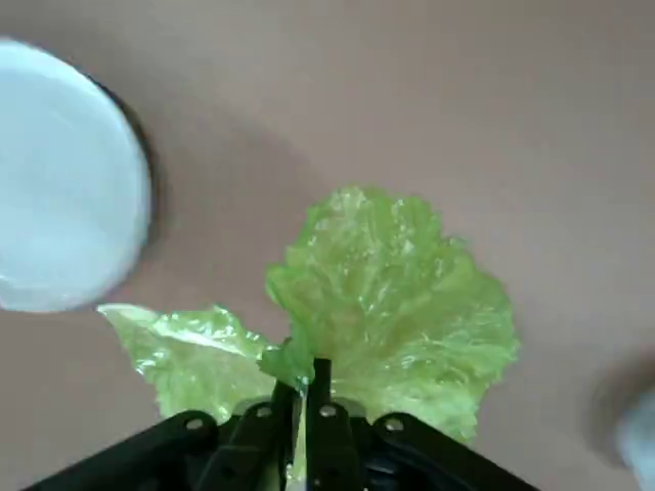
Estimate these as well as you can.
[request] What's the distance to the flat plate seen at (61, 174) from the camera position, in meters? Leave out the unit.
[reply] 0.286
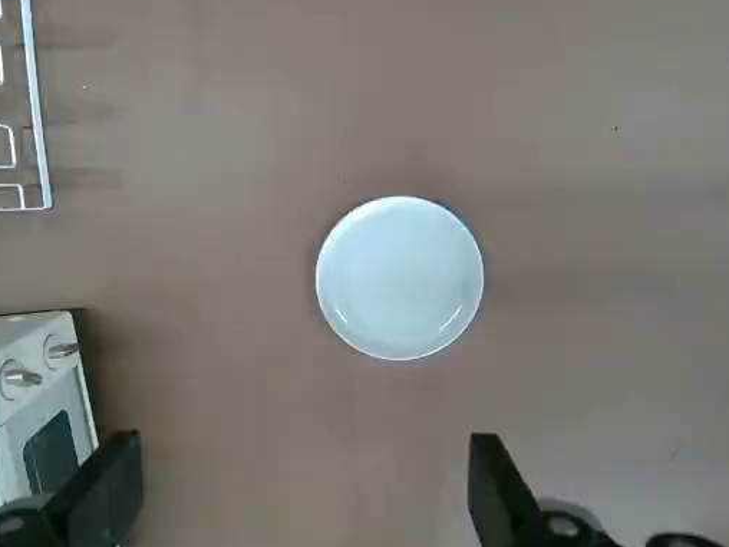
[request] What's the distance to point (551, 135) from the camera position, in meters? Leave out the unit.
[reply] 0.609
